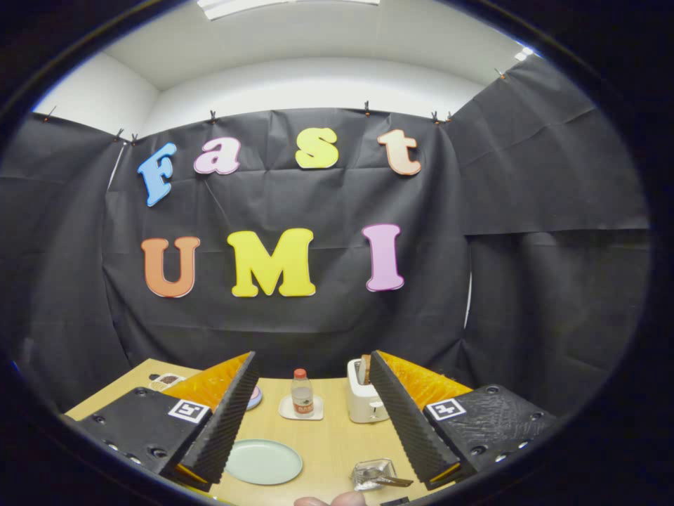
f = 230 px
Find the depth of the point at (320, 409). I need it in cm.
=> 54.2 centimeters.
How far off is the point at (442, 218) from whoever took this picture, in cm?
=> 92.9 centimeters.
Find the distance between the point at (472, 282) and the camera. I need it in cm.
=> 88.6 centimeters.
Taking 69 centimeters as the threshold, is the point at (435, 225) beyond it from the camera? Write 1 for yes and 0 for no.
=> 1
